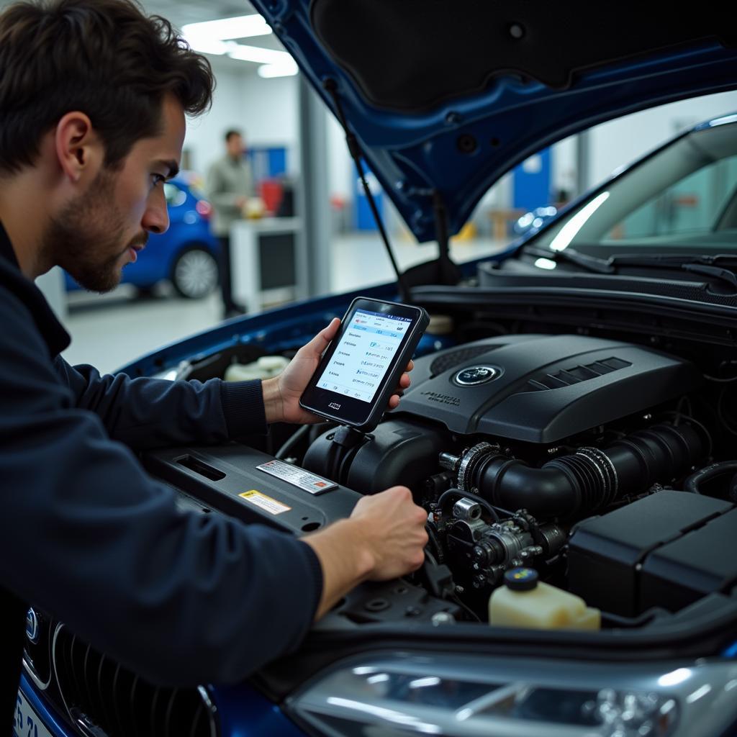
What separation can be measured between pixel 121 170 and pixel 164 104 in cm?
13

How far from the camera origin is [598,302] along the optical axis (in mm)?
1768

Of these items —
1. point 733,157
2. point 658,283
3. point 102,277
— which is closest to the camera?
point 102,277

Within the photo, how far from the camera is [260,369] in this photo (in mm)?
2039

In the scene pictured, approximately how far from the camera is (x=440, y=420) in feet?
4.88

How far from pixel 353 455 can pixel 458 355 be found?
40 cm

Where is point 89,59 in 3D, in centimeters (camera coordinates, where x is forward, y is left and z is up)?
(108, 38, 42)

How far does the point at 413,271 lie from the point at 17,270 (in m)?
1.45

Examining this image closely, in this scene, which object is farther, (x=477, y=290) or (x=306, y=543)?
(x=477, y=290)

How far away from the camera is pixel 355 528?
3.43 feet

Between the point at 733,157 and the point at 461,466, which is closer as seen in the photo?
the point at 461,466

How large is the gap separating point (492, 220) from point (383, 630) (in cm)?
1537

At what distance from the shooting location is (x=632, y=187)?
2398 millimetres

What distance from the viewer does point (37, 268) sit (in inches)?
45.8

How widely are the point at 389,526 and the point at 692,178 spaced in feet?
7.25

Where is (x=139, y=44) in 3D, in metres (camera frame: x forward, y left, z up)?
(1.15, 0.33, 0.46)

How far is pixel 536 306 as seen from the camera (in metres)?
1.93

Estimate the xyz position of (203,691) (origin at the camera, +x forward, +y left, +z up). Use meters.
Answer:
(1.02, 0.21, -0.41)

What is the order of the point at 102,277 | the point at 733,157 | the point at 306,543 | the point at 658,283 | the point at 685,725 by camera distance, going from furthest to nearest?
the point at 733,157 → the point at 658,283 → the point at 102,277 → the point at 306,543 → the point at 685,725

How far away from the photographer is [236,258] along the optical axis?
728 cm

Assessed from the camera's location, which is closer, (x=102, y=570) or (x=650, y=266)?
(x=102, y=570)

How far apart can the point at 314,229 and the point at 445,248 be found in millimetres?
3361

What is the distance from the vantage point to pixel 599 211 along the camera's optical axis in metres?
2.36
